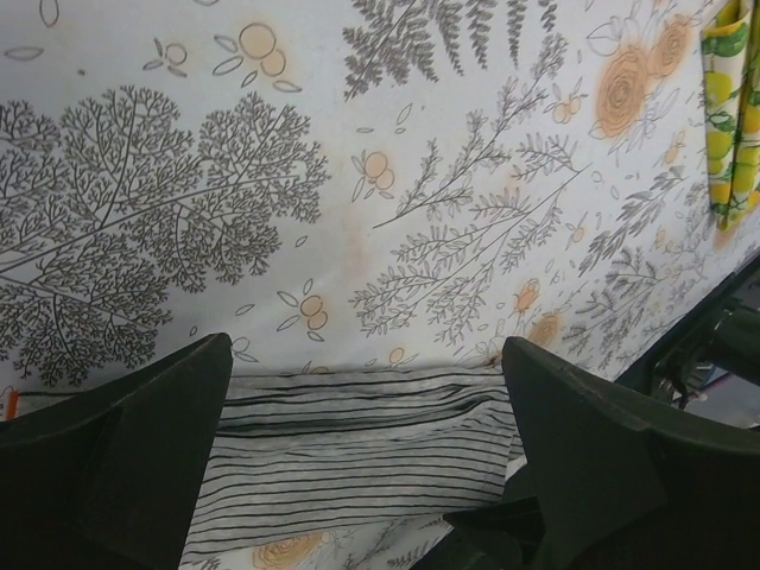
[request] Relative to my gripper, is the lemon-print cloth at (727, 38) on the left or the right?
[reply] right
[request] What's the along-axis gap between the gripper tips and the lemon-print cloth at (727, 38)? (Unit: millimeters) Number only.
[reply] 186
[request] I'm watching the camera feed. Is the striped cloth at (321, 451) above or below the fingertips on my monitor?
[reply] below
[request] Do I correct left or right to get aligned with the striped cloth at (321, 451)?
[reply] left
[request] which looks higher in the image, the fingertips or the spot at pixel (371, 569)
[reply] the fingertips
